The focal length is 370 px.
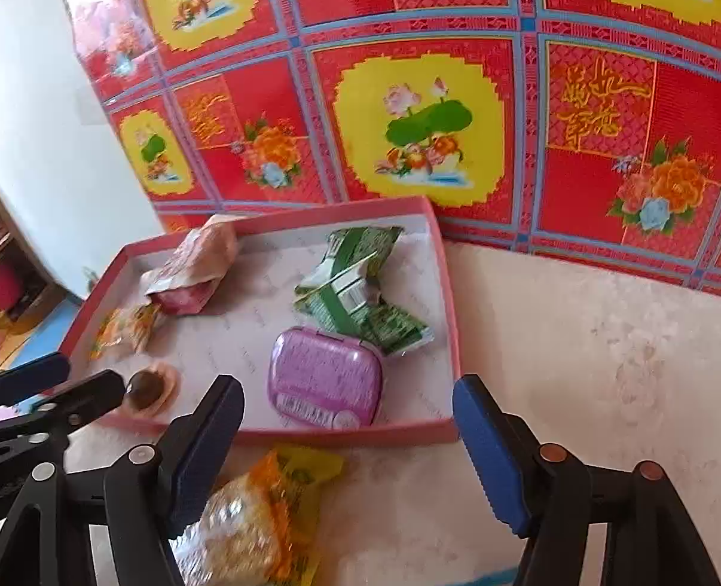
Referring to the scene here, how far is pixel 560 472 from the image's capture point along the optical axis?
0.216 feet

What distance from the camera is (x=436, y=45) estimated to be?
6.75 inches

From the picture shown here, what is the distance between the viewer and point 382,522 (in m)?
0.141

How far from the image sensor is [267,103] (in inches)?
9.61

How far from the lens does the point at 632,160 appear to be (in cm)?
16.4

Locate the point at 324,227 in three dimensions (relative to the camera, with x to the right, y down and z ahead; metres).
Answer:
(-0.028, -0.050, 0.278)

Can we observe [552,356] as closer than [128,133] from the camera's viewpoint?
Yes

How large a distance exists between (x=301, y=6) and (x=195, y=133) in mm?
166

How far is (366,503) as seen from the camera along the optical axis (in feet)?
0.488

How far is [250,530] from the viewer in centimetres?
11.0

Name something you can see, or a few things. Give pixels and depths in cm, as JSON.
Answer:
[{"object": "purple tin", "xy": [326, 377], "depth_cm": 16.4}, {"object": "yellow-orange snack bag", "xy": [254, 528], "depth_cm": 11.1}, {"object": "table", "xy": [648, 391], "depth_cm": 15.1}, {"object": "green wrappers", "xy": [359, 289], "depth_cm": 19.0}]

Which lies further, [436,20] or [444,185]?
[444,185]

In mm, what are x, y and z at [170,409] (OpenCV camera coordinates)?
(-118, 73, 199)

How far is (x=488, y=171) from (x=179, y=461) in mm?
226

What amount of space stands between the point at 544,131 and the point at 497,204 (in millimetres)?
64

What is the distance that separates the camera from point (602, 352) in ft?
0.576

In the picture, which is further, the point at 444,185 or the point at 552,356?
the point at 444,185

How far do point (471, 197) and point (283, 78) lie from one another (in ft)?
0.515
